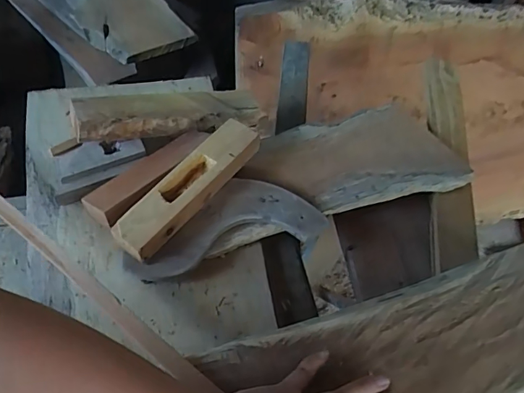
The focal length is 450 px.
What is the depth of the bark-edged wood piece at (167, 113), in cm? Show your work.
Endpoints: (74, 121), (259, 107)
True size ≈ 24.7 cm
Apparent size = sqrt((259 - 74)^2 + (121 - 107)^2) = 186 px
Distance from the camera = focal length * true size / apparent size = 450 * 24.7 / 186 = 59.8 cm
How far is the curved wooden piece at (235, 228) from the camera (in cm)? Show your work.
Endpoints: (123, 255), (326, 217)
True size ≈ 24.2 cm
Apparent size = sqrt((326 - 123)^2 + (255 - 217)^2) = 207 px
Distance from the camera = focal length * true size / apparent size = 450 * 24.2 / 207 = 52.6 cm
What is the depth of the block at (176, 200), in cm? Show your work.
Endpoints: (123, 249), (250, 127)
True size ≈ 20.3 cm
Apparent size = sqrt((250 - 123)^2 + (249 - 127)^2) = 176 px
Distance from the camera = focal length * true size / apparent size = 450 * 20.3 / 176 = 51.9 cm
